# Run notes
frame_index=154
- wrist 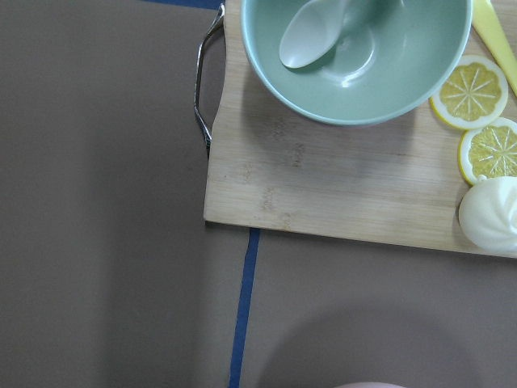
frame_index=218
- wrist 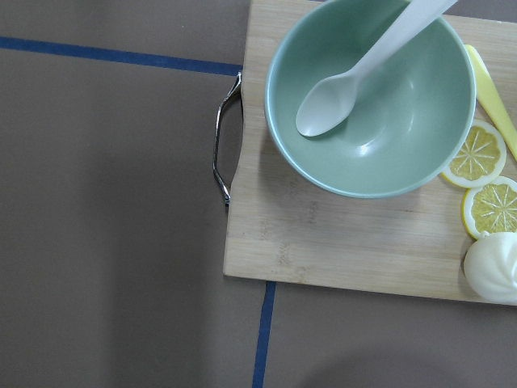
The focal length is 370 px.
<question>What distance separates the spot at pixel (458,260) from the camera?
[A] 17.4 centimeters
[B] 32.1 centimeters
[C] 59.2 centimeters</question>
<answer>B</answer>
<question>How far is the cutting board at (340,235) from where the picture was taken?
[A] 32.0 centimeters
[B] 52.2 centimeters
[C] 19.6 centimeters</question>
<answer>A</answer>
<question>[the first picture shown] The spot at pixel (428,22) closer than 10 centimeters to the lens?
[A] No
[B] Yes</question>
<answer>A</answer>
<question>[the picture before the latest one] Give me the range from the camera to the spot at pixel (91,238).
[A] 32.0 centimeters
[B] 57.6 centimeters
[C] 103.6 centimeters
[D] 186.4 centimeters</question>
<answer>A</answer>
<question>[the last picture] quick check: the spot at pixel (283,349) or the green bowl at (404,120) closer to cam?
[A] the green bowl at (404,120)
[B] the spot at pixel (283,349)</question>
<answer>A</answer>
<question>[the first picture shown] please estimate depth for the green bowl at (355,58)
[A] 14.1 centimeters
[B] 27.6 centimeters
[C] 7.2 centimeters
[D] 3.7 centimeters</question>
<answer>B</answer>
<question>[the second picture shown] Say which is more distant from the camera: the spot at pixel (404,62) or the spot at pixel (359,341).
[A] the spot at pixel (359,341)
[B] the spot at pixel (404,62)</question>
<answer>A</answer>
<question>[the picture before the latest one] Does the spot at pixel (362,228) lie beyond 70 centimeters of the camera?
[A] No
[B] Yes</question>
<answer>A</answer>
